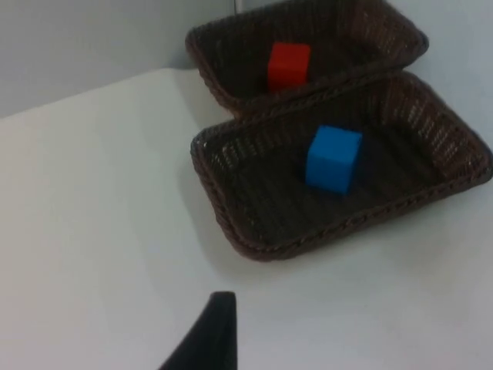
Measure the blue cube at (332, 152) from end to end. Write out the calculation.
Actual size: about 6.8 cm
Edges: (324, 188), (339, 129)
Size in the image = sqrt((339 - 324)^2 + (188 - 129)^2) = 61 px
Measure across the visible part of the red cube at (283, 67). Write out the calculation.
Actual size: about 5.0 cm
Edges: (268, 66), (307, 69)
Size in the image = sqrt((307 - 268)^2 + (69 - 66)^2) = 39 px
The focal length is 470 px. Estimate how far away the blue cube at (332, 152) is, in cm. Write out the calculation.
Depth = focal length * actual size / size in the image = 470 * 6.8 / 61 = 52.4 cm
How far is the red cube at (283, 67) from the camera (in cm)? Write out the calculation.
Depth = focal length * actual size / size in the image = 470 * 5.0 / 39 = 60.3 cm
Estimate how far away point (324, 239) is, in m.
0.447
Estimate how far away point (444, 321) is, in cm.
45.2
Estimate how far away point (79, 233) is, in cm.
54.3
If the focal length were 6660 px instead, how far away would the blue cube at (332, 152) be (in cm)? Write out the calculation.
Depth = focal length * actual size / size in the image = 6660 * 6.8 / 61 = 742.4 cm
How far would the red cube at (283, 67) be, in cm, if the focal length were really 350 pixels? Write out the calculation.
Depth = focal length * actual size / size in the image = 350 * 5.0 / 39 = 44.9 cm
